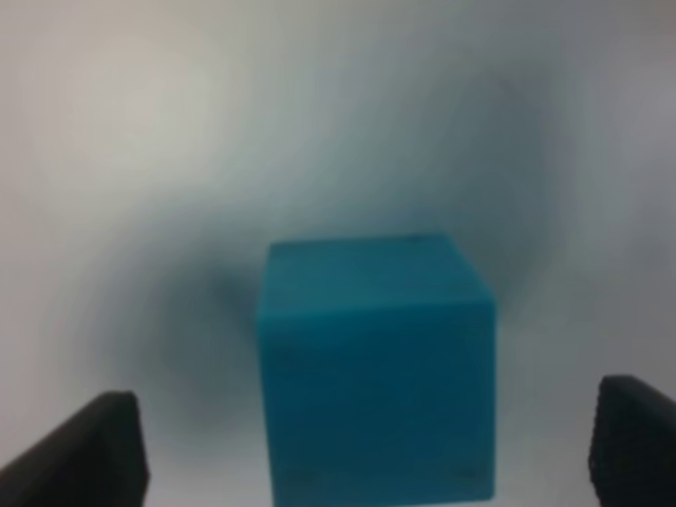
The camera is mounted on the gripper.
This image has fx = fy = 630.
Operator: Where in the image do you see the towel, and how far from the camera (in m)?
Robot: I can't see the towel here.
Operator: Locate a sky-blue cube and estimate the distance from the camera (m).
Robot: x=376, y=370, 0.105 m
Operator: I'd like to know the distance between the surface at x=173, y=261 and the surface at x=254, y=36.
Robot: 0.051 m
